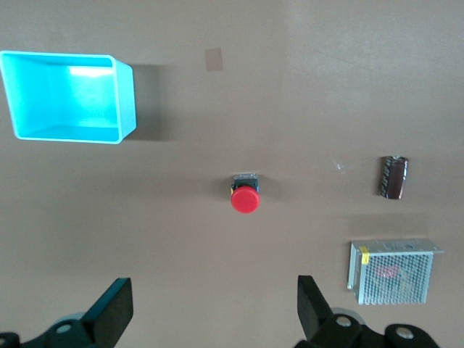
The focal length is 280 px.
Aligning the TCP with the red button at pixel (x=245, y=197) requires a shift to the right.
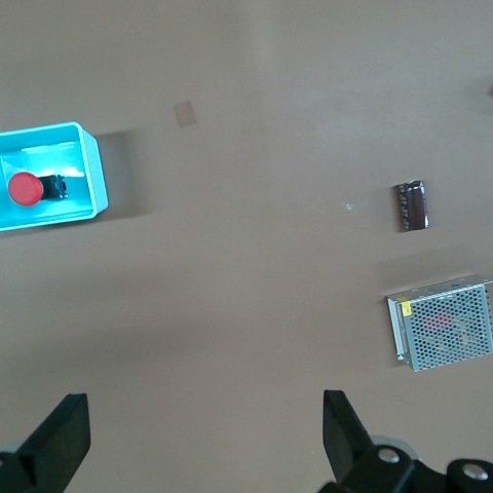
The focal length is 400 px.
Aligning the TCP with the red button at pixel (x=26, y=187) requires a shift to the left.
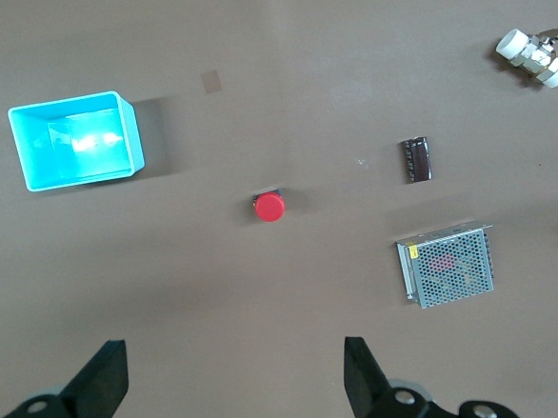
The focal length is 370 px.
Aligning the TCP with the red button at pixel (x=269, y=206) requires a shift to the right.
